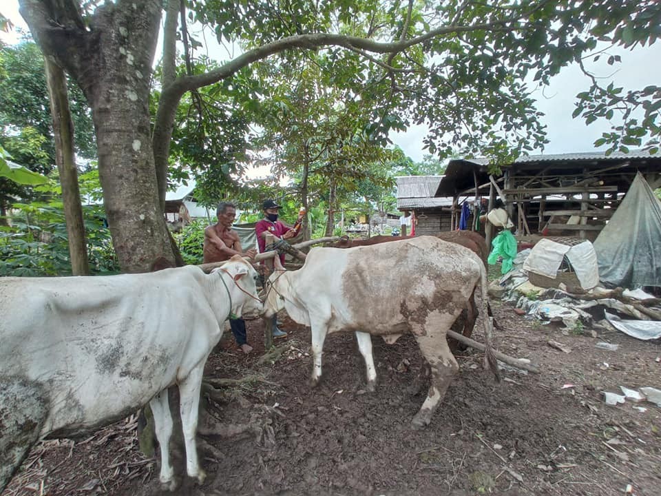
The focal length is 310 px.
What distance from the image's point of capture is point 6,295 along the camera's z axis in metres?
1.38

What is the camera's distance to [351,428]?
274cm

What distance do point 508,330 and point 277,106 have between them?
18.0 feet

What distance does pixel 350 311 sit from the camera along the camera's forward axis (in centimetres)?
307

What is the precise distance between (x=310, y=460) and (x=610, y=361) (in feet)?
13.7

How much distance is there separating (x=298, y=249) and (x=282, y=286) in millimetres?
738

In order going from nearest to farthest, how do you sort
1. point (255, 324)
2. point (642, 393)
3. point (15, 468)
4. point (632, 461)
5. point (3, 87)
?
point (15, 468) < point (632, 461) < point (642, 393) < point (255, 324) < point (3, 87)

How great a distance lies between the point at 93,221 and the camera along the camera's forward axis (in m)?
4.19

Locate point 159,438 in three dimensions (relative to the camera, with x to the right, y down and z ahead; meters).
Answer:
(-1.21, 1.34, 2.19)

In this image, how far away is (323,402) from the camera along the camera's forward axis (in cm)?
311

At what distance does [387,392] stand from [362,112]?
229 inches

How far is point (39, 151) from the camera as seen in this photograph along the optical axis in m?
11.3

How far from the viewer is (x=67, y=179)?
2652 mm

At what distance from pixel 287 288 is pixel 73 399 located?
7.19 ft

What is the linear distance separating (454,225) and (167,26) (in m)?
13.5

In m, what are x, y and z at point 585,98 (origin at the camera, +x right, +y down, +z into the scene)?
(2.99, -1.76, 3.63)

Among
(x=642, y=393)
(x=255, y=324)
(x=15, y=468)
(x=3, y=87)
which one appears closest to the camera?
(x=15, y=468)

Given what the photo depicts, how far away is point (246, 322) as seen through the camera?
553cm

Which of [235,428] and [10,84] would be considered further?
[10,84]

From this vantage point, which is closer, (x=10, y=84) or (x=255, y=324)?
(x=255, y=324)

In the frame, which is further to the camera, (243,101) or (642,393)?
(243,101)

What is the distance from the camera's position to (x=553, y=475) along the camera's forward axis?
2238 millimetres

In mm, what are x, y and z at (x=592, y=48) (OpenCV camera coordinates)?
(2814, -2141, 3330)
